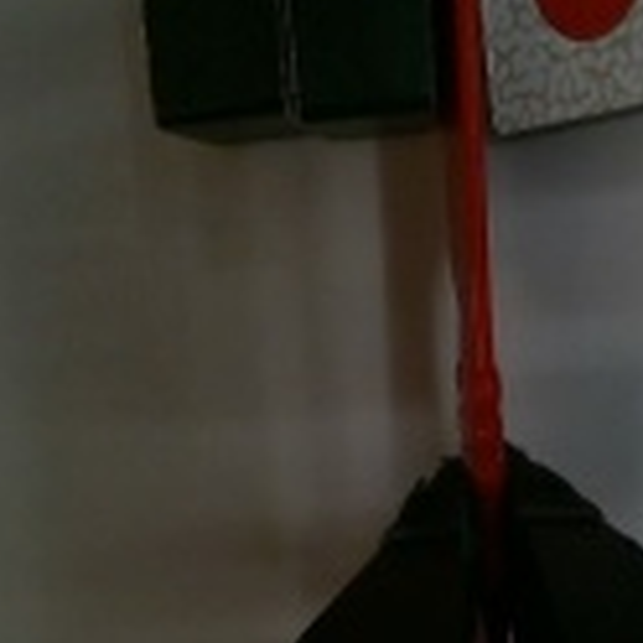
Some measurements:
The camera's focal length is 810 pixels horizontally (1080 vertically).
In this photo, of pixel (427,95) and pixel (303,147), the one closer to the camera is pixel (427,95).
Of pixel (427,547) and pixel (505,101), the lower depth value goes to pixel (427,547).
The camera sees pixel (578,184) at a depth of 160 mm.
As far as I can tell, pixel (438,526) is 111 mm from the camera.
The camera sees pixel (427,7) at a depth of 127 mm.
